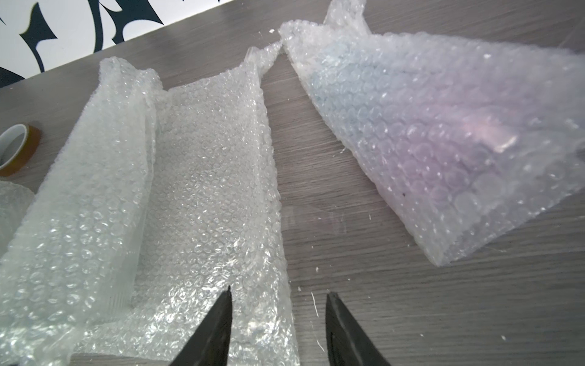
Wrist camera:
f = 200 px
less depth (the spot at pixel (229,97) vs the spot at pixel (144,99)): spot at pixel (144,99)
proximity winner the spot at pixel (206,147) vs the spot at pixel (197,237): spot at pixel (197,237)
depth of the spot at pixel (59,55) (centimetres): 46
